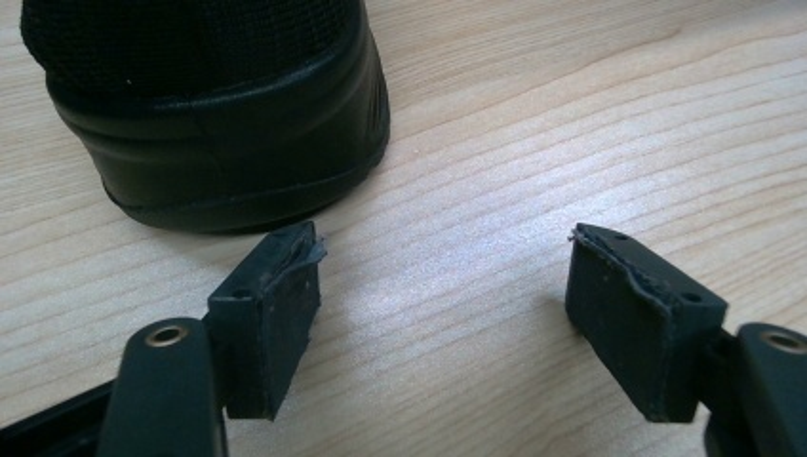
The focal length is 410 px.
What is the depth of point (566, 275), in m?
0.112
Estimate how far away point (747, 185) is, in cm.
12.6
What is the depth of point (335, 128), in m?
0.103
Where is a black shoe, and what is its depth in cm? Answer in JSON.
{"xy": [219, 94], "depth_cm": 8.5}
